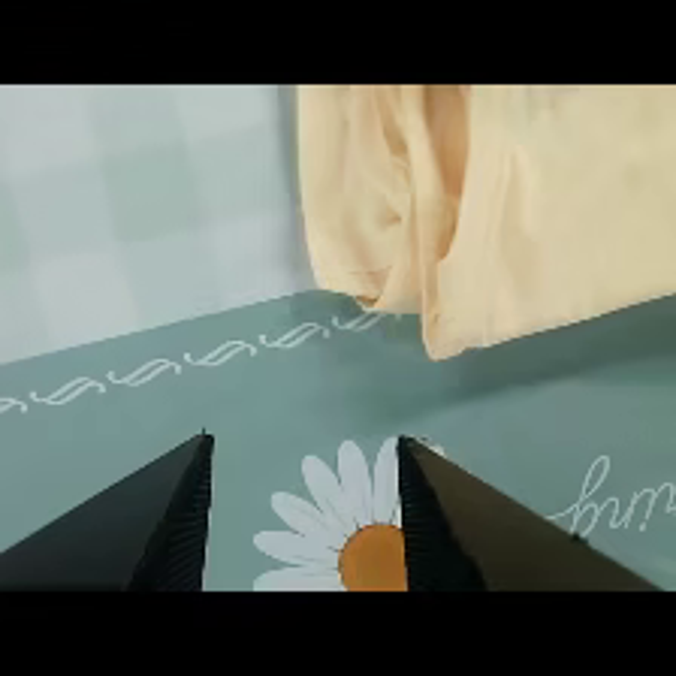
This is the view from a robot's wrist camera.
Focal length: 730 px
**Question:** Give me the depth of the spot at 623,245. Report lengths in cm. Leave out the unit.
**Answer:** 35.3

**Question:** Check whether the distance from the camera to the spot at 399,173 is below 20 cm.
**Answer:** no

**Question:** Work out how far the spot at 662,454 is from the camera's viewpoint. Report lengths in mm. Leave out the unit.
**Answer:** 360

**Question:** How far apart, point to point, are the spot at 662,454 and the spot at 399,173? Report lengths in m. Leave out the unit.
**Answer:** 0.190

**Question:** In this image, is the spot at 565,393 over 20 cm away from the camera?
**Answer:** yes

